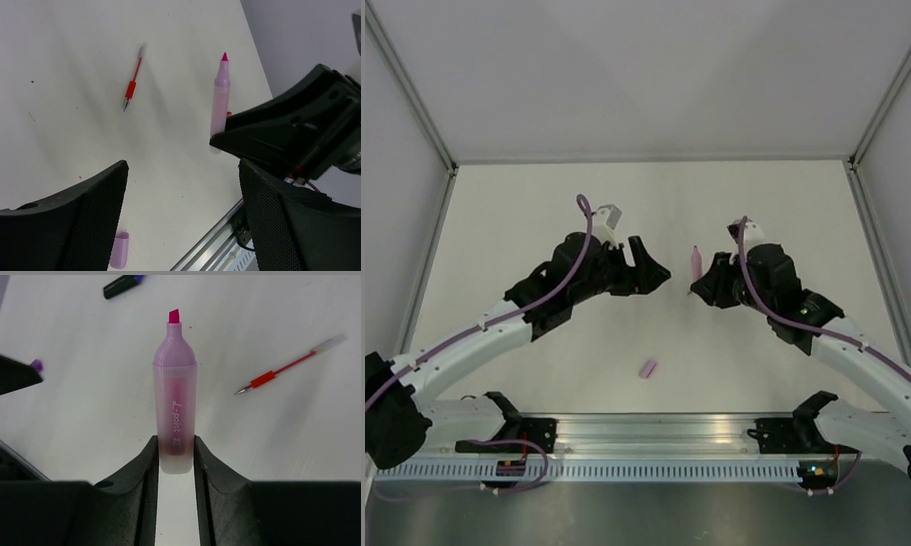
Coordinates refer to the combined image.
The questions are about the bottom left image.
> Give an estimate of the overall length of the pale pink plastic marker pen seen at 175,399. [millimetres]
98
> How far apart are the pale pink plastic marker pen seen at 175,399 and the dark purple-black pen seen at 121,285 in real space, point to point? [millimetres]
340
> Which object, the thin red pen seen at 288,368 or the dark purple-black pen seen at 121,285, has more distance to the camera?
dark purple-black pen
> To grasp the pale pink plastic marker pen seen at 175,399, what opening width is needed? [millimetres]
24
